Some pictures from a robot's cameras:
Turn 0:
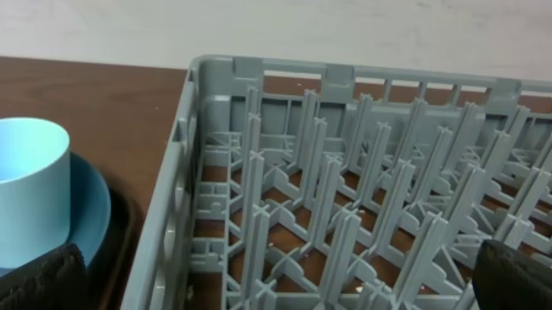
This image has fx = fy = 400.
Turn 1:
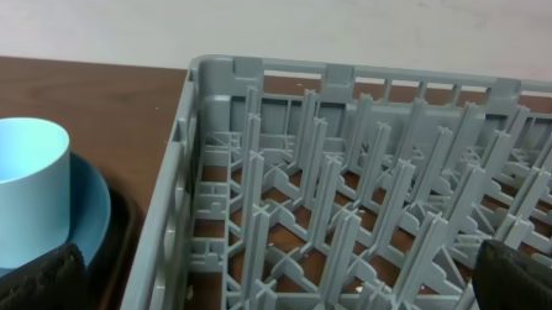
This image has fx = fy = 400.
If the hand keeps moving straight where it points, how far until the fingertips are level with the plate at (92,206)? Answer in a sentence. The fingertips would draw even with the plate at (92,206) after a forward move of 17.1 centimeters.
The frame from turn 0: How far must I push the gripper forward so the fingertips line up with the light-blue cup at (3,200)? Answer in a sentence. For the fingertips to be even with the light-blue cup at (3,200), the arm must advance 11.9 centimeters.
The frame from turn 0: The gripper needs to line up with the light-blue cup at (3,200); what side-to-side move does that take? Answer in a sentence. The left/right gap between the gripper fingers and the light-blue cup at (3,200) measures 15.5 centimeters to the left.
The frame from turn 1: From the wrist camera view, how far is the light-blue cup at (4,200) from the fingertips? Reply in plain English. Straight-line range from the fingertips to the light-blue cup at (4,200): 20.5 centimeters.
